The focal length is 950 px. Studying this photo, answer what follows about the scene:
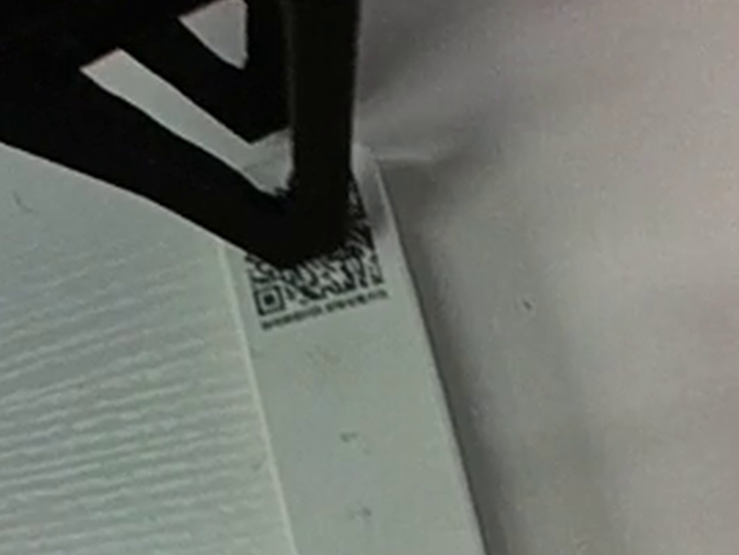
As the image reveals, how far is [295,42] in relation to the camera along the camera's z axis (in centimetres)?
14.1

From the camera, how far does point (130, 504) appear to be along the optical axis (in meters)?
0.194

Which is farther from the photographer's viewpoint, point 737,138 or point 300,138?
point 737,138

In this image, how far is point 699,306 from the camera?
0.196 meters

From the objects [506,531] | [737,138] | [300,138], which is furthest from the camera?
[737,138]

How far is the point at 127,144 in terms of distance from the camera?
0.471 feet

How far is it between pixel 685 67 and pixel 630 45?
14 mm

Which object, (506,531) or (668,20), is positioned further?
(668,20)

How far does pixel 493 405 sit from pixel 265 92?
82mm

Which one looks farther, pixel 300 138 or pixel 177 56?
pixel 177 56

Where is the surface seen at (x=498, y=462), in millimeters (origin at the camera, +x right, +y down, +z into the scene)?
(27, 37, 190)

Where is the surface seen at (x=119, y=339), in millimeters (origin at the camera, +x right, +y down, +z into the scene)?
(-56, 13, 206)

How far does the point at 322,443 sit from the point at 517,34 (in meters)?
0.109

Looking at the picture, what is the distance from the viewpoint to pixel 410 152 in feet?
0.697

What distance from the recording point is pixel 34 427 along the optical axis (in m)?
0.202

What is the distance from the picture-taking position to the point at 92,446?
0.199 metres

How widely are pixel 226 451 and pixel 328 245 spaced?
0.051 metres

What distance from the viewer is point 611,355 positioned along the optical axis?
0.195 metres

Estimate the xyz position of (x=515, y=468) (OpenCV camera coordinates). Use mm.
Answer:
(30, 38, 190)

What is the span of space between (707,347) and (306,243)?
0.088m

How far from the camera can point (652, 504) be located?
0.185 m

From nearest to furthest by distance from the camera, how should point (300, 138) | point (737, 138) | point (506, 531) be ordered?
point (300, 138) < point (506, 531) < point (737, 138)
